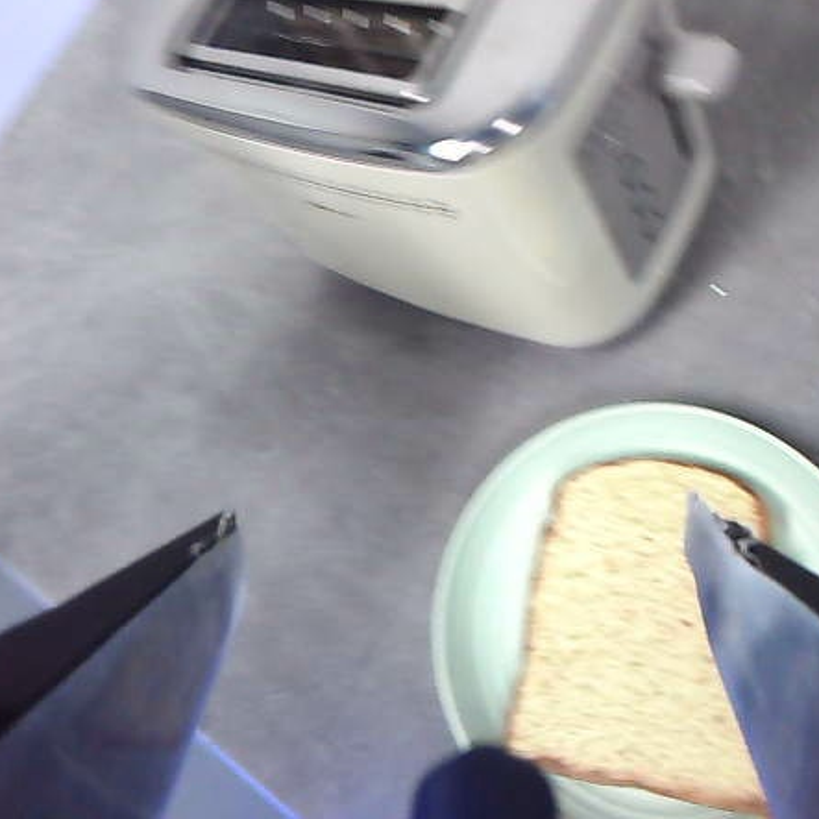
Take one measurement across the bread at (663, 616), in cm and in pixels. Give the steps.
Physical size ≈ 13.9 cm
Edge pixels: (634, 785), (690, 465)
Apparent size = √((690 − 634)² + (785 − 465)²) = 325 px
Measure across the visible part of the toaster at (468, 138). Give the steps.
Physical size ≈ 25.4 cm
Edge pixels: (202, 138), (710, 138)
Apparent size = 710 − 202 = 508 px
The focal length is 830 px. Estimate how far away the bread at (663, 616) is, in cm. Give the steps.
Distance from the camera = focal length × physical size / apparent size = 830 × 13.9 / 325 = 35.5 cm
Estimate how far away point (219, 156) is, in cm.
43.0
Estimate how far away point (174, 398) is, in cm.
57.5
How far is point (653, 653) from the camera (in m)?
0.359
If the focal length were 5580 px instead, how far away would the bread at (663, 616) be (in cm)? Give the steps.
Distance from the camera = focal length × physical size / apparent size = 5580 × 13.9 / 325 = 238.7 cm
